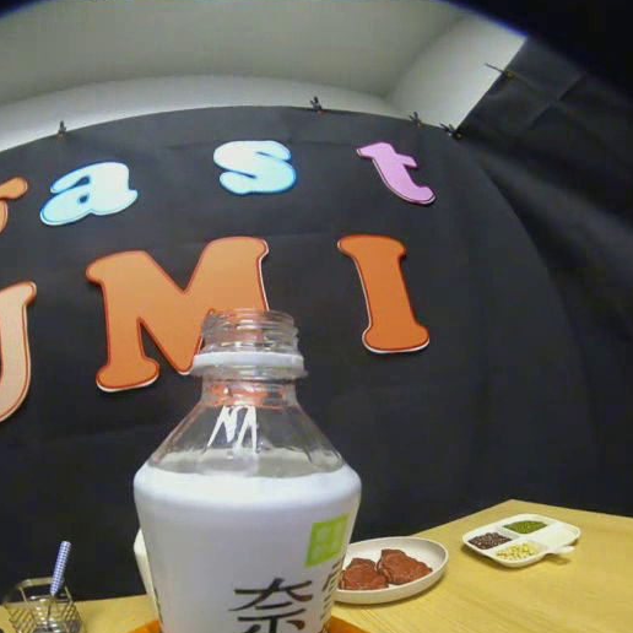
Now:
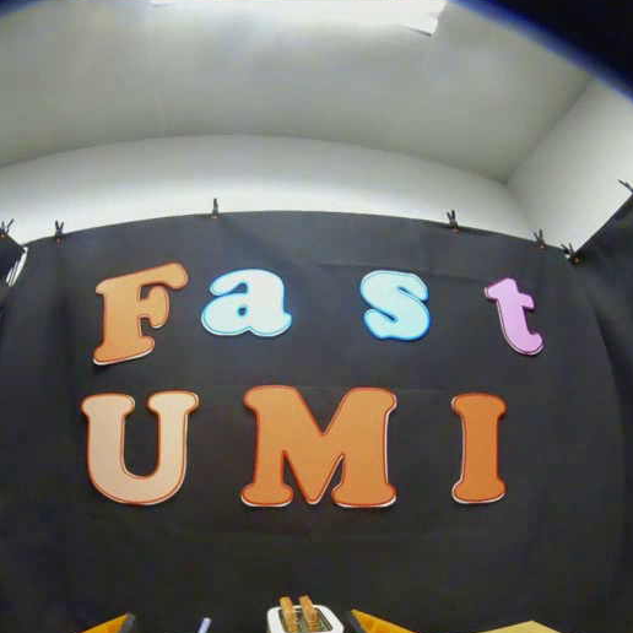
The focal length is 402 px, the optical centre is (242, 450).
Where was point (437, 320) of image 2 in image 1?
[304, 174]
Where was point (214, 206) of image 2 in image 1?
[60, 128]
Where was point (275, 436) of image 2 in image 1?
[126, 304]
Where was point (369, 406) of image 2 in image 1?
[235, 255]
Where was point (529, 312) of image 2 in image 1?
[412, 169]
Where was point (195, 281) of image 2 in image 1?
[35, 187]
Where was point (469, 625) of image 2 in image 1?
[434, 513]
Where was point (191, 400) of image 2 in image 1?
[28, 290]
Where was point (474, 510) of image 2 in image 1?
[396, 362]
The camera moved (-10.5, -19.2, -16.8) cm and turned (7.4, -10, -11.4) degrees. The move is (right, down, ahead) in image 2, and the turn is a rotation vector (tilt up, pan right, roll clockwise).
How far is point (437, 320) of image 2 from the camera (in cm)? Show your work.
Match in image 1: (304, 174)
Lens distortion: too large to triangulate
Estimated depth ≈ 93.4 cm
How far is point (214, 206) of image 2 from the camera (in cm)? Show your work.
Match in image 1: (60, 128)
Lens distortion: too large to triangulate
Estimated depth ≈ 115.6 cm
